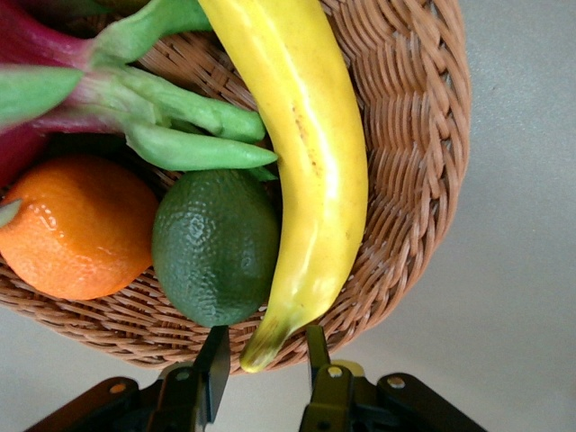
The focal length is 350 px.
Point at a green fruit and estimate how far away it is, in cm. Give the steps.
Position in the image: (217, 227)
Endpoints: (152, 247), (277, 247)
Apparent size = 277 − 152 = 125 px
Real size ≈ 5.7 cm
Depth = focal length × real size / apparent size = 350 × 5.7 / 125 = 16.0 cm
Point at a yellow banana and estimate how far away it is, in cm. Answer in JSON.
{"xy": [281, 45], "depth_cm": 12.6}
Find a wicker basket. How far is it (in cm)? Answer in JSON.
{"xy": [402, 45], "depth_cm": 12.3}
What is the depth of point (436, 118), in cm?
12.3
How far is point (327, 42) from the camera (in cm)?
13.2
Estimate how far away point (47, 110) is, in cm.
12.9
